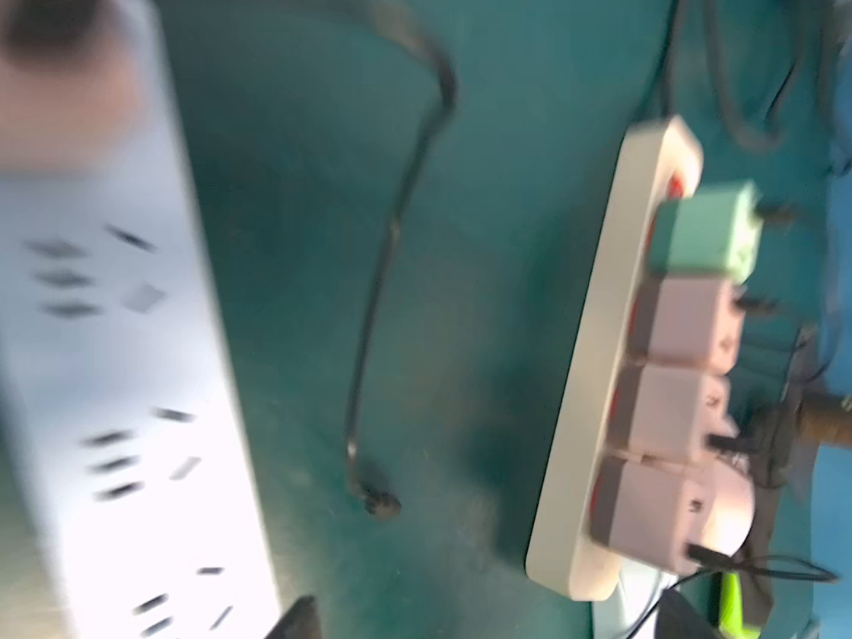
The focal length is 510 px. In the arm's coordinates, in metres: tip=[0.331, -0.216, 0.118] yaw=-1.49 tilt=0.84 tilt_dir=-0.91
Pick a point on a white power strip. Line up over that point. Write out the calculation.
White power strip: at (79, 264)
Where the gripper would land: (271, 461)
Offset right in the picture ~ -0.052 m
Offset up in the picture ~ 0.060 m
Picture right, in the arm's axes = (cos(yaw), sin(yaw)) = (cos(-1.49), sin(-1.49)) = (0.081, -0.997)
Picture up, in the arm's axes = (-sin(yaw), cos(yaw)) = (0.997, 0.081)
Move = offset right * picture right + offset up * picture up = -0.052 * (0.081, -0.997) + 0.060 * (0.997, 0.081) = (0.056, 0.057) m
Goal = tip + move = (0.331, -0.216) + (0.056, 0.057) = (0.387, -0.159) m
Distance to move = sqrt(0.056**2 + 0.057**2) = 0.080 m
Lined up before moving (within 0.02 m)? 0.080 >= 0.02, so no
